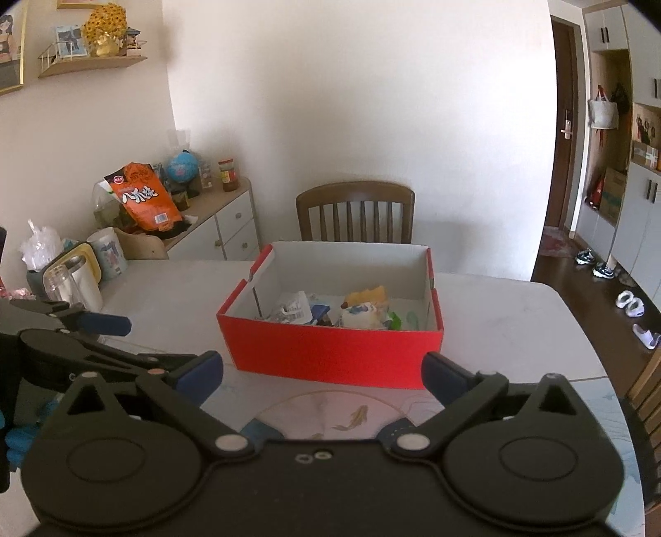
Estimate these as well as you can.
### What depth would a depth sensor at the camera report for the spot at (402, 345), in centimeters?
approximately 33.4 centimetres

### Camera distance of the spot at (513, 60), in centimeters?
approximately 74.1 centimetres

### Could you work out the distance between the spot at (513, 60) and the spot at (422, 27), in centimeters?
approximately 35.7 centimetres

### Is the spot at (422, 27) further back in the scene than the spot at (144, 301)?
yes

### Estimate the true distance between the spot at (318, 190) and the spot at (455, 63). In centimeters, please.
approximately 71.9 centimetres

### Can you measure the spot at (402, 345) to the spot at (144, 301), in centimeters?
approximately 56.3 centimetres

